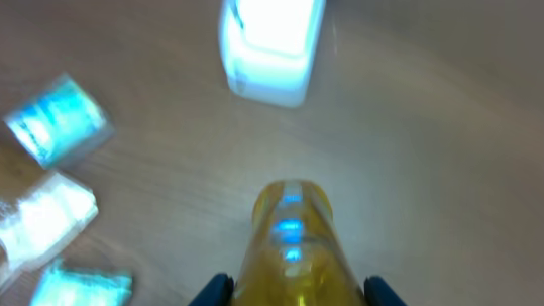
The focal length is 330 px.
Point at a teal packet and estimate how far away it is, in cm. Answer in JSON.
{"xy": [59, 124], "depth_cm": 32.0}
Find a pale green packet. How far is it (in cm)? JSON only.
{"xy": [81, 298], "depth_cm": 29.1}
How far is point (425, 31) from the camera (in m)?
0.42
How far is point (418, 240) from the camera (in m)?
0.36
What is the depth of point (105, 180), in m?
0.34
